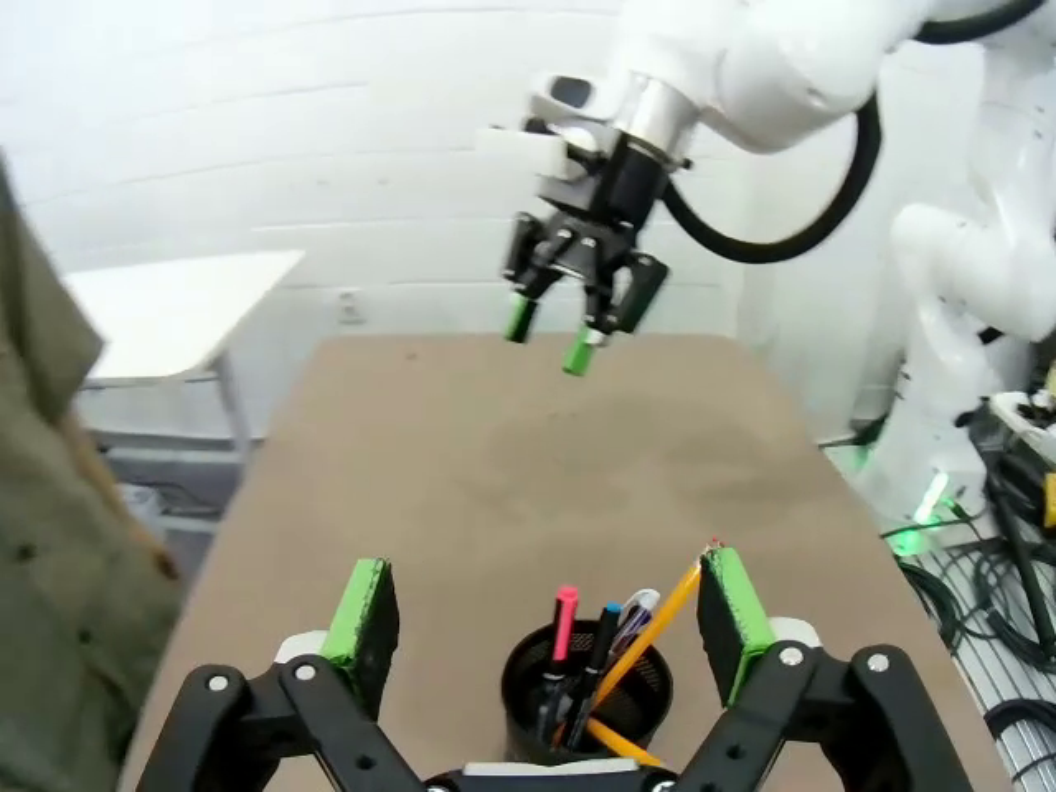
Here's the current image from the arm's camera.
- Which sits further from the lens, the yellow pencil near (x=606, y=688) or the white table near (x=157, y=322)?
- The white table
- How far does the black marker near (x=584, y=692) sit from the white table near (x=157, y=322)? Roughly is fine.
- 906 millimetres
